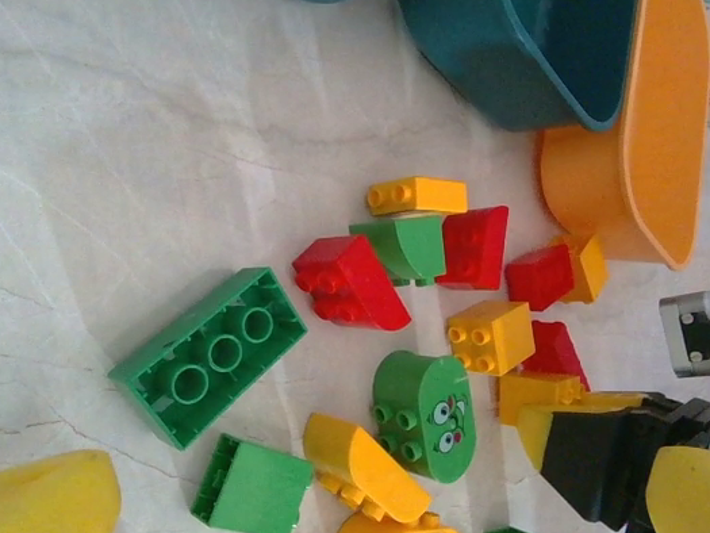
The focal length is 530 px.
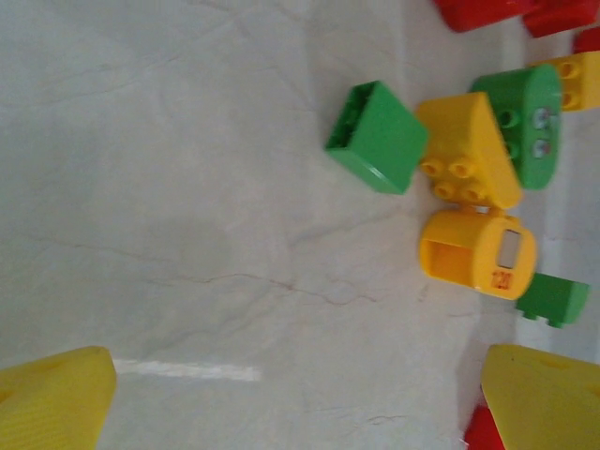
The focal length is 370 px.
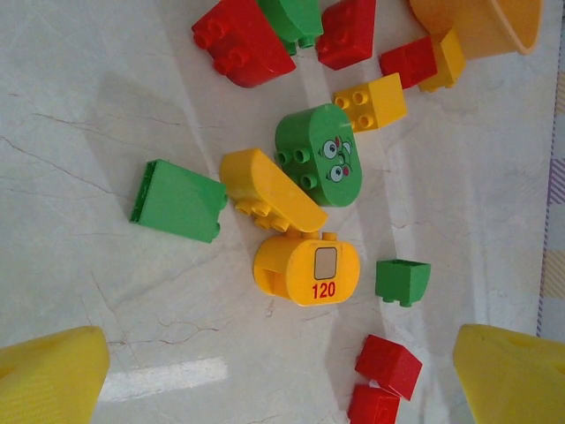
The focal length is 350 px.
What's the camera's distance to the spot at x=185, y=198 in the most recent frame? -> 16.7 centimetres
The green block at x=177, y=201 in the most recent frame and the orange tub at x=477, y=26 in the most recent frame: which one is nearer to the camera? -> the green block
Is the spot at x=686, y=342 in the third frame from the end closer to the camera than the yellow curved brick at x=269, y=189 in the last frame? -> no
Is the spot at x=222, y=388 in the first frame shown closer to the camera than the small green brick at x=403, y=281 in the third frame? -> yes
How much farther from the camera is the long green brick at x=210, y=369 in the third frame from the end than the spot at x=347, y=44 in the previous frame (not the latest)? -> 4.0 centimetres
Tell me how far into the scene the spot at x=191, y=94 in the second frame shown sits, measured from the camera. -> 11.9 centimetres
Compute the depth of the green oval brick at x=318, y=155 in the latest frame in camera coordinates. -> 19.9 centimetres
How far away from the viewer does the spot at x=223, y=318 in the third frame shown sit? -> 19.9 centimetres
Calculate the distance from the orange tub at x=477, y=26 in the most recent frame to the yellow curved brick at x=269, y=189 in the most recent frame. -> 25.1 centimetres
